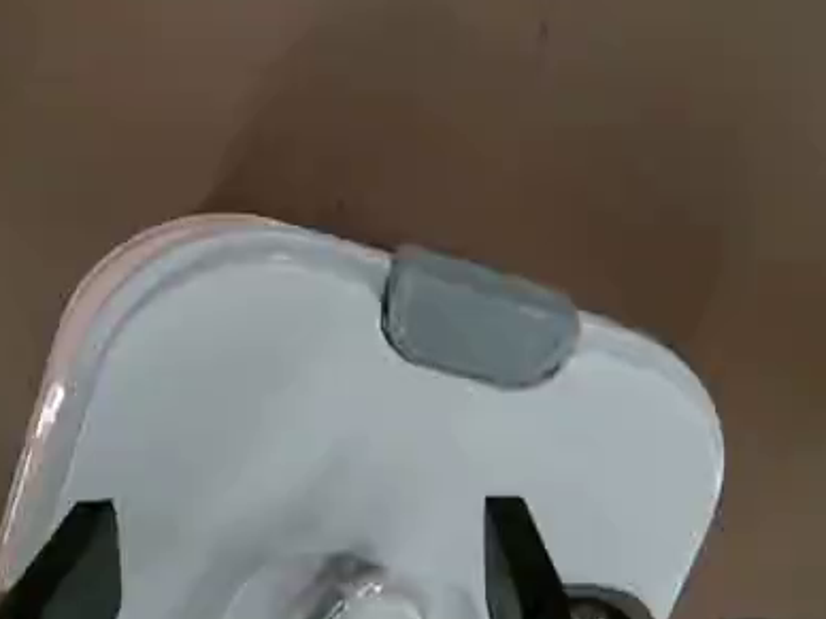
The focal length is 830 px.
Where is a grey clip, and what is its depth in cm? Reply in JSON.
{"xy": [465, 320], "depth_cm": 26.9}
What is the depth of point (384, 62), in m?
0.408
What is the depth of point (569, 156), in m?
0.426
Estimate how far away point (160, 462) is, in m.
0.267
